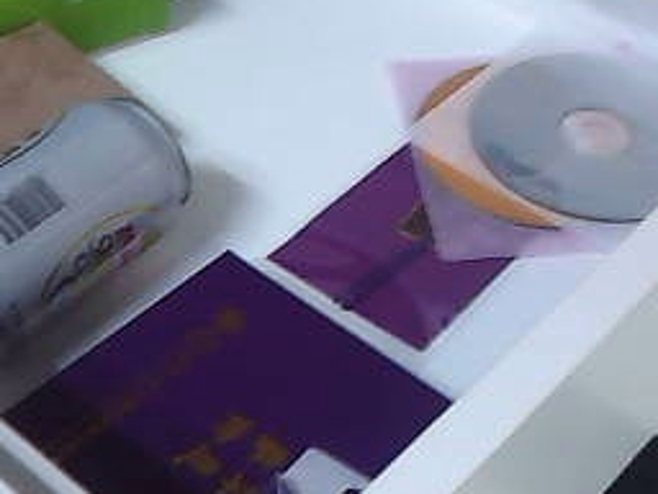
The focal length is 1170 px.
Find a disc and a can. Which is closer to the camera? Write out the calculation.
Disc: pixel (587, 135), depth ≈ 53.5 cm
Can: pixel (6, 245), depth ≈ 43.3 cm
Depths: 43.3 < 53.5
Closer: can
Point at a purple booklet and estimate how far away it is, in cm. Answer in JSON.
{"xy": [227, 423], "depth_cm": 43.2}
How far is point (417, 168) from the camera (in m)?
0.550
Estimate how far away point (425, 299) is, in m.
0.493
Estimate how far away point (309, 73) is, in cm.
59.7
